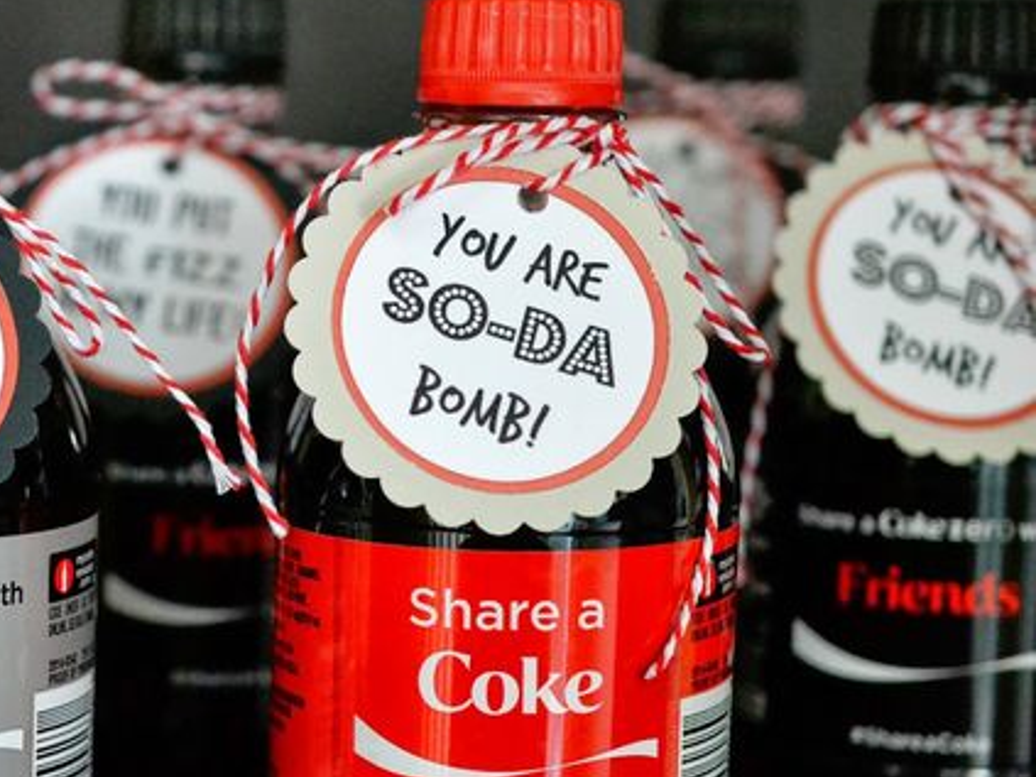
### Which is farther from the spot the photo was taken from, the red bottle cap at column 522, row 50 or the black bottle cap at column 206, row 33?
the black bottle cap

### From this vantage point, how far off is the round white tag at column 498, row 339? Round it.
21 inches

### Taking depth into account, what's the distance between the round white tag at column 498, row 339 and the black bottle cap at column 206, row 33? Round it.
5 inches

